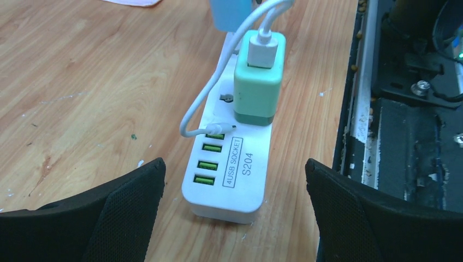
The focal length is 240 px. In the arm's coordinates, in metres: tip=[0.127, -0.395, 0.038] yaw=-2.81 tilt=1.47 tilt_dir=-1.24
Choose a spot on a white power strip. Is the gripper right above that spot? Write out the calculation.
White power strip: pixel (225, 174)
Where the gripper would land: (234, 162)
Gap right in the image ≈ -0.005 m
Gap up in the image ≈ -0.010 m
Image right, in the arm's axes = (cos(yaw), sin(yaw)) = (cos(-2.81), sin(-2.81)) = (-0.946, -0.326)
Image up, in the arm's axes = (-sin(yaw), cos(yaw)) = (0.326, -0.946)
Move = gap right × image right + gap up × image up = -0.005 × (-0.946, -0.326) + (-0.010) × (0.326, -0.946) = (0.001, 0.011) m
New position = tip + move = (0.127, -0.395) + (0.001, 0.011) = (0.128, -0.384) m
Distance to move = √(0.001² + 0.011²) = 0.011 m
Lined up (within 0.02 m)? 0.011 < 0.02, so yes
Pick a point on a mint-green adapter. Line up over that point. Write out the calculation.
Mint-green adapter: pixel (257, 81)
Where the gripper would land: (234, 162)
Gap right in the image ≈ 0.013 m
Gap up in the image ≈ 0.024 m
Image right, in the arm's axes = (cos(yaw), sin(yaw)) = (cos(-2.81), sin(-2.81)) = (-0.946, -0.326)
Image up, in the arm's axes = (-sin(yaw), cos(yaw)) = (0.326, -0.946)
Move = gap right × image right + gap up × image up = 0.013 × (-0.946, -0.326) + 0.024 × (0.326, -0.946) = (-0.004, -0.027) m
New position = tip + move = (0.127, -0.395) + (-0.004, -0.027) = (0.123, -0.422) m
Distance to move = √((-0.004)² + (-0.027)²) = 0.027 m
Lined up before the move (within 0.02 m)? 0.027 ≥ 0.02, so no
